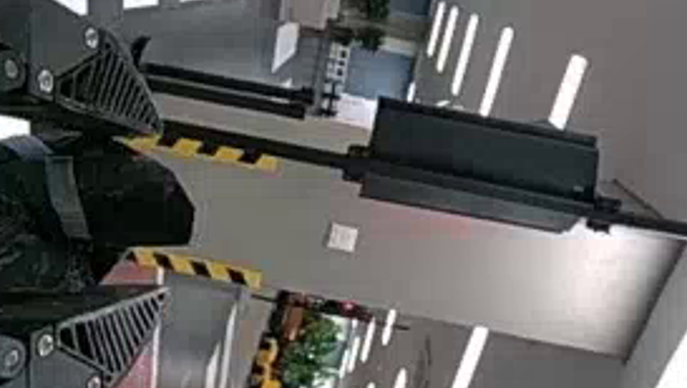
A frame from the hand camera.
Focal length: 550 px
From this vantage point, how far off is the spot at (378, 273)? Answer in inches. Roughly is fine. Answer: 100 in
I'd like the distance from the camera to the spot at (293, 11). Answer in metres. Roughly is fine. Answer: 6.33 m
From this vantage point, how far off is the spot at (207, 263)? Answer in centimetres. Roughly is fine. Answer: 258 cm
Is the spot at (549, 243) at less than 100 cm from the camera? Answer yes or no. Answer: no
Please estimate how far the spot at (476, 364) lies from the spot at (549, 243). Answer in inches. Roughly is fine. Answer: 104 in
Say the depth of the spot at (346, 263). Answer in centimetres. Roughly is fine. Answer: 254 cm
